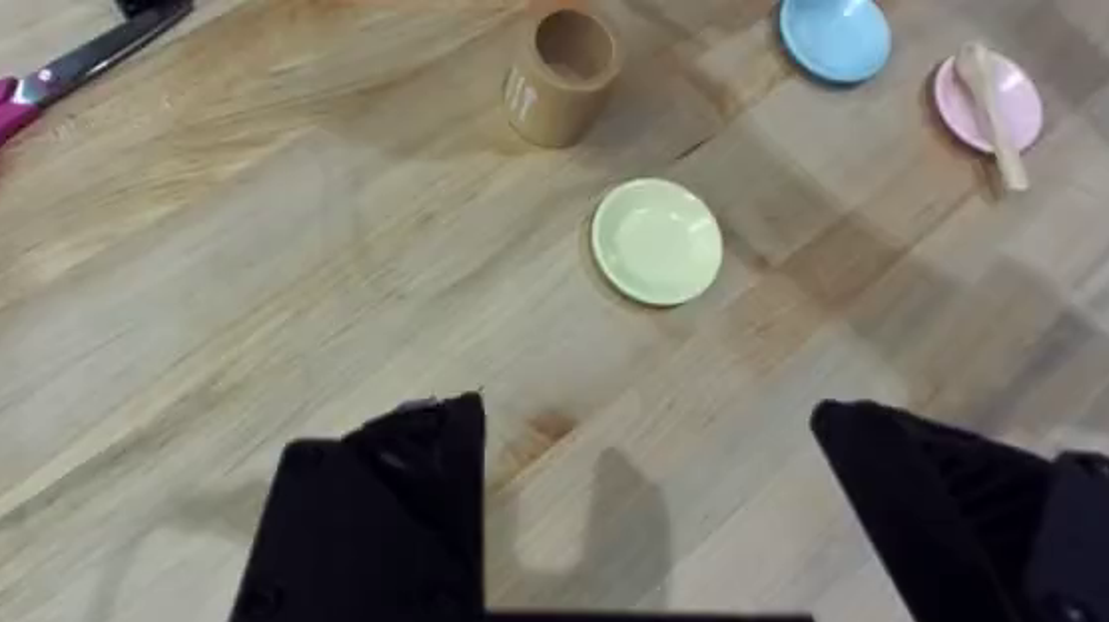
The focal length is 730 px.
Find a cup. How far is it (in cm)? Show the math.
Pixel: (563, 78)
Edge pixels: (517, 57), (605, 100)
Span in the image = sqrt((605 - 517)**2 + (100 - 57)**2) = 98 px
Real span ~ 5.4 cm
Distance from the camera = focal length * real span / span in the image = 730 * 5.4 / 98 = 40.2 cm
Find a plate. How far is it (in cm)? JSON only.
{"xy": [956, 92], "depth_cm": 49.1}
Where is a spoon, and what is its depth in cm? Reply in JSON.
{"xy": [996, 112], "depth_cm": 48.5}
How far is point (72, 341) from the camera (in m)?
0.369
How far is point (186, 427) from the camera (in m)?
0.368
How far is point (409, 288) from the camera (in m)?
0.405
